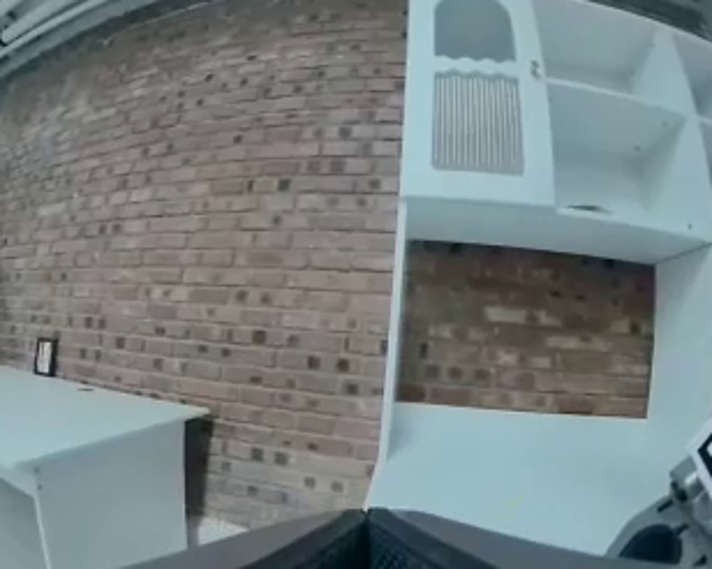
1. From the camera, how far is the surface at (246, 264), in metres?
1.060 metres
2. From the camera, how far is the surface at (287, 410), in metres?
0.959 metres
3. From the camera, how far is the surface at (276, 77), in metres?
1.179 metres
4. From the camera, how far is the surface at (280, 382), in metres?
0.977 metres
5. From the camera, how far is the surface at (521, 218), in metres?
0.703 metres
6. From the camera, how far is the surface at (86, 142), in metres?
1.286 metres
